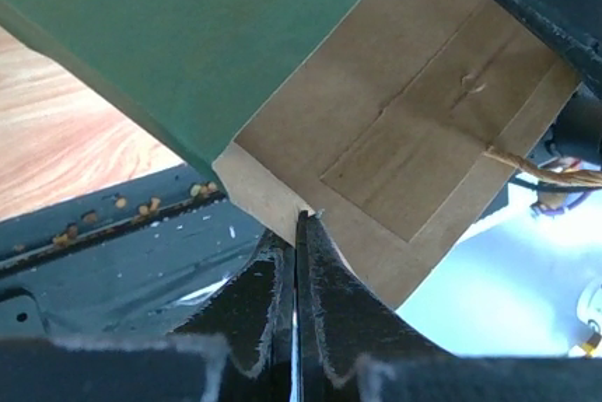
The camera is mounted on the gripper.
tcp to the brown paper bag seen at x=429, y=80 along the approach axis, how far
Only counting the approach direction, the brown paper bag seen at x=429, y=80 is forward of the fingertip plane by 3.0 in.

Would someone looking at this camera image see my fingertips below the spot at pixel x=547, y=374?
No.

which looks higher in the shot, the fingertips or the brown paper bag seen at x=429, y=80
In the shot, the brown paper bag seen at x=429, y=80 appears higher than the fingertips.

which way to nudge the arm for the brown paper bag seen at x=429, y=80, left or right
Horizontally, the brown paper bag seen at x=429, y=80 is offset from the gripper to the right.

